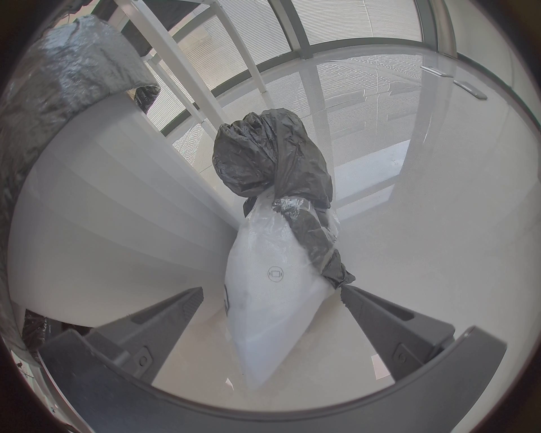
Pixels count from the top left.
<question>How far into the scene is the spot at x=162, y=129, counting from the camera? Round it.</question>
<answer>Approximately 87 cm.</answer>
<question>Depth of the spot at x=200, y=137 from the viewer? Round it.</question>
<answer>It's roughly 47 cm from the lens.</answer>
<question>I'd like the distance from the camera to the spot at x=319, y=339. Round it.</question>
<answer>I'd estimate 10 cm.</answer>
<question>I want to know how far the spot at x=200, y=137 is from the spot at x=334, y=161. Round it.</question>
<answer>The distance is about 50 cm.</answer>
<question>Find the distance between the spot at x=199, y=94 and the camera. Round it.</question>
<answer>About 19 cm.</answer>
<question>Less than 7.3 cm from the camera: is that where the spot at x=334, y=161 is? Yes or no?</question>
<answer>No</answer>
